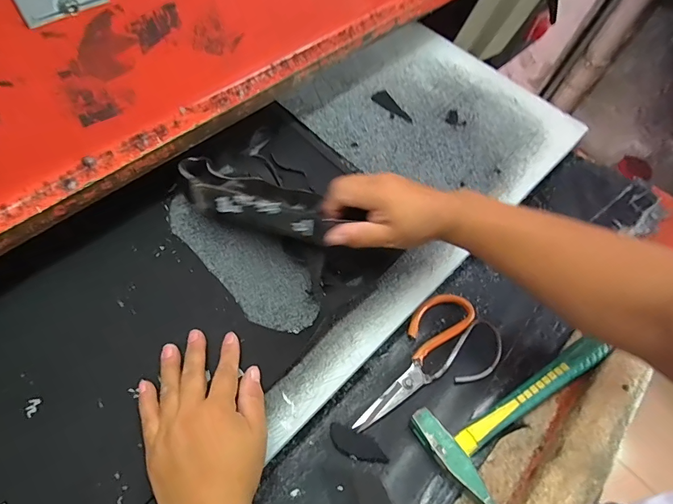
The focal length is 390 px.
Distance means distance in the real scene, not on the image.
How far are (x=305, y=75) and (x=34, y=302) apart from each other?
39.5 cm

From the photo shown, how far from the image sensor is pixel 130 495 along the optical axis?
1.027 feet

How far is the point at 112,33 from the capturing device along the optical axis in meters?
0.32

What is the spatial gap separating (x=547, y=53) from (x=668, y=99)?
50.7 cm

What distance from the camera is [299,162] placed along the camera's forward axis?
51.1 cm

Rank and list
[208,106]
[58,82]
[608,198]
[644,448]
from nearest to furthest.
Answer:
[58,82], [208,106], [608,198], [644,448]

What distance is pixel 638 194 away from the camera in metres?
0.58

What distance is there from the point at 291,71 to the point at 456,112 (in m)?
0.27

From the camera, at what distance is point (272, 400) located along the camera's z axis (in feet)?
1.22

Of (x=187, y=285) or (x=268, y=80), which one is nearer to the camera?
(x=187, y=285)

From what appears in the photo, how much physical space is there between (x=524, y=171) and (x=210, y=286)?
457 millimetres

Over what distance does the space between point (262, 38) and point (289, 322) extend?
33.3 cm

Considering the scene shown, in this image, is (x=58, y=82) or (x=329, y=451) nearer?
(x=58, y=82)

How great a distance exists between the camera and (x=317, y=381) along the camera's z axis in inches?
15.16

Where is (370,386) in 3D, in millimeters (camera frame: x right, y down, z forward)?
(36, 146, 423)

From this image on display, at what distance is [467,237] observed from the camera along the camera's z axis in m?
0.37

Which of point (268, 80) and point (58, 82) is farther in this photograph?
point (268, 80)

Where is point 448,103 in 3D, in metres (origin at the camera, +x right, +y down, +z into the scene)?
(0.176, -0.234, 0.621)

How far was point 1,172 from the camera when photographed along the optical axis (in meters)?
0.32

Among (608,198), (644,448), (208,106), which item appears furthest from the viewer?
(644,448)

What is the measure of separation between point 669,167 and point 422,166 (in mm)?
1796

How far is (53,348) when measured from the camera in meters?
0.37

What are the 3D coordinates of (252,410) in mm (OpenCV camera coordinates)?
(-74, 139, 339)
